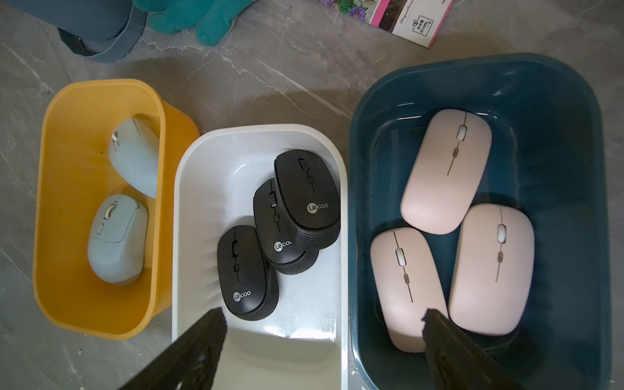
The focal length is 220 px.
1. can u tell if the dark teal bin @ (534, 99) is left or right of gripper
It's right for the dark teal bin @ (534, 99).
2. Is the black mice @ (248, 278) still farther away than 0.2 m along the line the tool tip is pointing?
No.
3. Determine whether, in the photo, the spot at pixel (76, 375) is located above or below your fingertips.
In the photo, the spot at pixel (76, 375) is below the fingertips.
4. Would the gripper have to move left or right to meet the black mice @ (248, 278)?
Left, that's it.
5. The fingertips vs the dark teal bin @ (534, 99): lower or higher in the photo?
In the photo, the fingertips appear lower than the dark teal bin @ (534, 99).
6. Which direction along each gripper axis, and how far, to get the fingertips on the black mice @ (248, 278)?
Shift 0.07 m left, 0.09 m down and 0.10 m forward.
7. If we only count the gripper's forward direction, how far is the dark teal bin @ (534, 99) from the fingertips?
0.13 m ahead.
